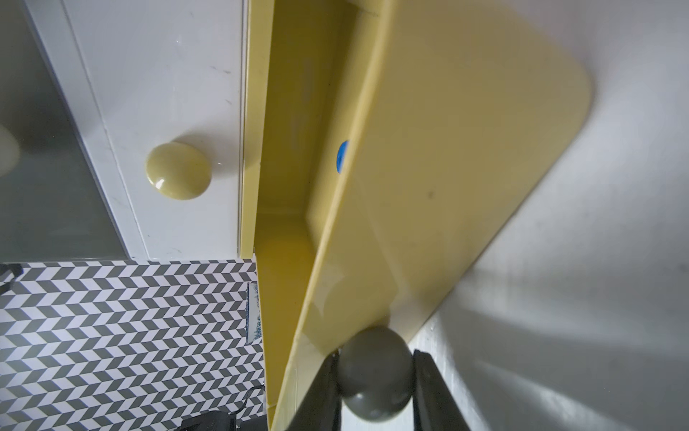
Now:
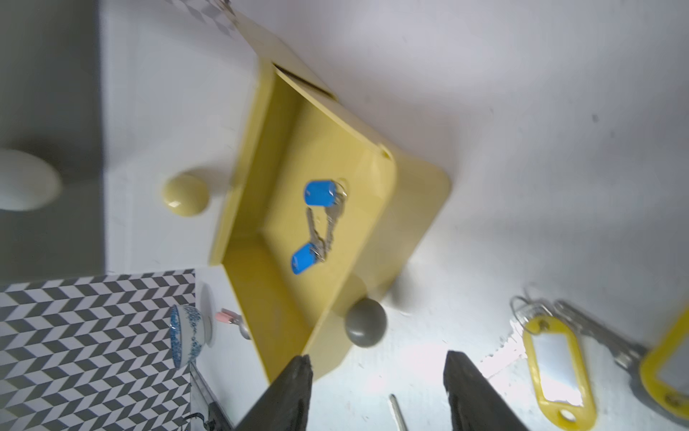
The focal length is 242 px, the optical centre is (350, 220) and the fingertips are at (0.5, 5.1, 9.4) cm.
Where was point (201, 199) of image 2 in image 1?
[196, 178]
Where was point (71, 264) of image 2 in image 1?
[74, 247]
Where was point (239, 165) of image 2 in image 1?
[247, 128]
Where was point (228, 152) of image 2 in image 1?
[227, 109]
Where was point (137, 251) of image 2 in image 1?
[151, 237]
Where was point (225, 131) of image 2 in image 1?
[217, 75]
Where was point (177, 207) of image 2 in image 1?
[162, 188]
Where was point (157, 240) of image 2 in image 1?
[168, 226]
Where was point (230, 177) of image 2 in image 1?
[240, 148]
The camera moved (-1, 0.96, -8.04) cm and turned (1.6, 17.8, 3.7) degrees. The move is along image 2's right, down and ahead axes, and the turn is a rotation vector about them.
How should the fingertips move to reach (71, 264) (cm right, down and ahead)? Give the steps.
In image 1: (74, 247)
Lens distortion: small
Without the rotation = (74, 247) rotated by (-1.6, -17.8, -3.7) degrees = (-206, 307)
Disparity in x = -206 − 71 = -277 px
Pixels from centre = -206 − 350 = -556 px
Depth = (focal length × move right − pixels from centre × move ahead) / disparity = (242 × (-1) − (-556) × (-8.04)) / (-277) = (-242 − 4470.24) / (-277) = -4712.24 / (-277) = 17.0 cm
Right of the camera ≈ -19.7 cm
Down from the camera ≈ 2.9 cm
From the fingertips = (right, down, depth) − fingertips = (-19.7, 2.9, 17.0) − (0.5, 5.1, 9.4) = (-20.2, -2.2, 7.6) cm
Between the fingers? no
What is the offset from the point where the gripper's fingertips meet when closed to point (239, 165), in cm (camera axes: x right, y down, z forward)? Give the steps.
In image 1: (247, 128)
Lens distortion: small
Without the rotation = (247, 128) rotated by (-1.6, -17.8, -3.7) degrees = (135, 127)
Disparity in x = 135 − 239 = -104 px
Pixels from centre = 135 − 350 = -215 px
Depth = (focal length × move right − pixels from centre × move ahead) / disparity = (242 × (-1) − (-215) × (-8.04)) / (-104) = (-242 − 1728.6) / (-104) = -1970.6 / (-104) = 18.9 cm
Right of the camera ≈ -8.8 cm
Down from the camera ≈ -4.1 cm
From the fingertips = (right, down, depth) − fingertips = (-8.8, -4.1, 18.9) − (0.5, 5.1, 9.4) = (-9.3, -9.2, 9.5) cm
Between the fingers? no
